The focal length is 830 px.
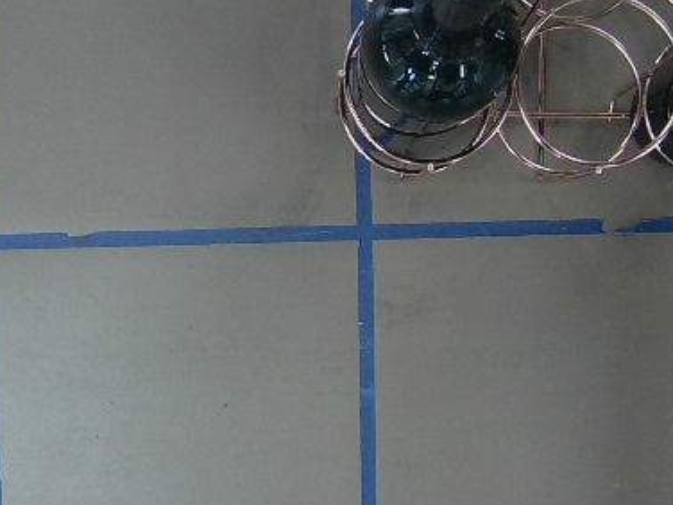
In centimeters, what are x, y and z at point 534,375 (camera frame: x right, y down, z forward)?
(12.9, 8.0, 53.5)

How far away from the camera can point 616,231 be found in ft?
1.753

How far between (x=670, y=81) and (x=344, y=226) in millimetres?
207

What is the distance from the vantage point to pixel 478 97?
367 millimetres

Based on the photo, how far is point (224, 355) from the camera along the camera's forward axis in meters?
0.532

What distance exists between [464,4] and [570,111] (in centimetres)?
25.5

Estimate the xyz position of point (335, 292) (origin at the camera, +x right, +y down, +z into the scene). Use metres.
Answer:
(-0.001, 0.026, 0.533)

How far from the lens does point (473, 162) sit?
0.533 meters

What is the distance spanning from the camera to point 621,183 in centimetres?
53.4

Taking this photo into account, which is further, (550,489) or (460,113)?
(550,489)

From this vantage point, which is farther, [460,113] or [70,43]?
[70,43]

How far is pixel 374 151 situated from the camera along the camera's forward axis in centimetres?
52.0

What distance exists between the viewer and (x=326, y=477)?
53.5 centimetres

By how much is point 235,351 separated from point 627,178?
27.6 cm

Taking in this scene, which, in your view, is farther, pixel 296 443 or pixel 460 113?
pixel 296 443

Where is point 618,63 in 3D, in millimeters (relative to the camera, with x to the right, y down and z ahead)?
(179, -120, 532)

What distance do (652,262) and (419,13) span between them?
0.273 meters

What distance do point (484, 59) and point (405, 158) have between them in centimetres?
8.1

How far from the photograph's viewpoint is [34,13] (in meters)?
0.527

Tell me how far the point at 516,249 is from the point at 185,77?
0.238 metres

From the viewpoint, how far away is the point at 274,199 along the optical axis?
531mm
